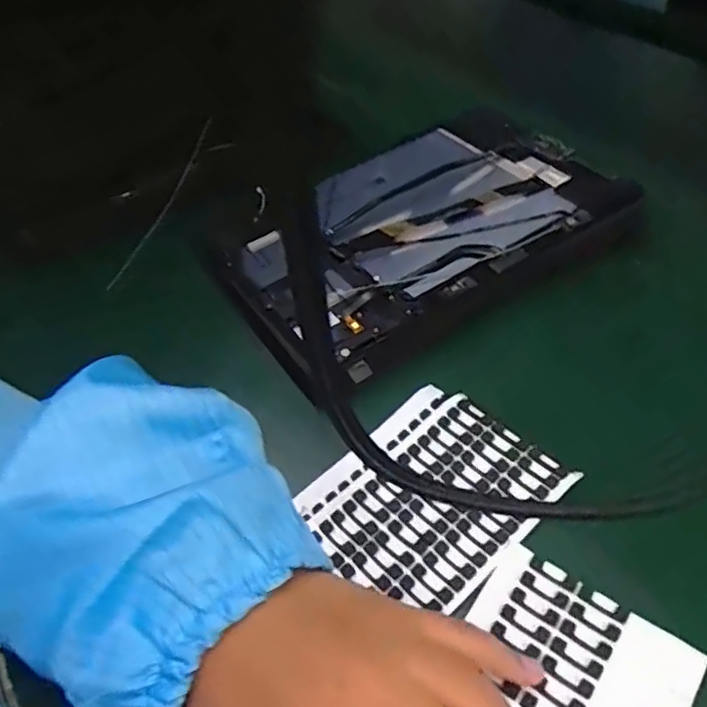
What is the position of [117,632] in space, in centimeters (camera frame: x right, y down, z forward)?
(-7.8, 9.3, 21.1)

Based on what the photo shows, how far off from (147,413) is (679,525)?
13.96 inches

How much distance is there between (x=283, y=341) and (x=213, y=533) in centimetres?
13.5

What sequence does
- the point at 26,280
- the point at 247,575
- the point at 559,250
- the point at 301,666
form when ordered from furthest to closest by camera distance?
the point at 26,280 > the point at 559,250 > the point at 247,575 > the point at 301,666

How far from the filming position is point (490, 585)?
25.8 centimetres

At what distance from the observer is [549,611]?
0.821ft

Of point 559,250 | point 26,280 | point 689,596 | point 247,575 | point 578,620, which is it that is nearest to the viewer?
point 247,575

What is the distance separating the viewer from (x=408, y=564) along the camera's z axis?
10.50 inches

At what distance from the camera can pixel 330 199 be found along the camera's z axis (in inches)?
16.35

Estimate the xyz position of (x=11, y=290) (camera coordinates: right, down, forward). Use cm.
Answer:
(-30.2, -5.6, 56.1)

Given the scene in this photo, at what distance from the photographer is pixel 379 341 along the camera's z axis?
32.9cm

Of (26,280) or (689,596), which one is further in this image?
(26,280)

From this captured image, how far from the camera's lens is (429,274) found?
0.358 meters

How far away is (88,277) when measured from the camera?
1.771ft

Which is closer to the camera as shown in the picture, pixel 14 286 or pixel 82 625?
pixel 82 625

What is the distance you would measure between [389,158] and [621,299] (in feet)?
0.599

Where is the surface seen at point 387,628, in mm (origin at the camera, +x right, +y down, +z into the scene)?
(11, 91, 211)

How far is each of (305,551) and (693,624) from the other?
0.321 meters

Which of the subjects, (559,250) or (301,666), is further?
(559,250)

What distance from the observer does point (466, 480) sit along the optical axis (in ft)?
0.955

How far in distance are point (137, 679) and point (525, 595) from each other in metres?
0.148

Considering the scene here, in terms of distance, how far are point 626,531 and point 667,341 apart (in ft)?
0.432

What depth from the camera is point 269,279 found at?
0.364 meters
